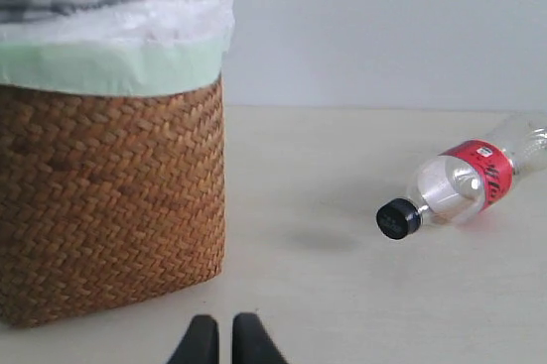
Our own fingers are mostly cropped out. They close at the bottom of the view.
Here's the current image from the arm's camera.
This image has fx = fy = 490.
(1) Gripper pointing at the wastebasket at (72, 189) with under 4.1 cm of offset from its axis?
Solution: No
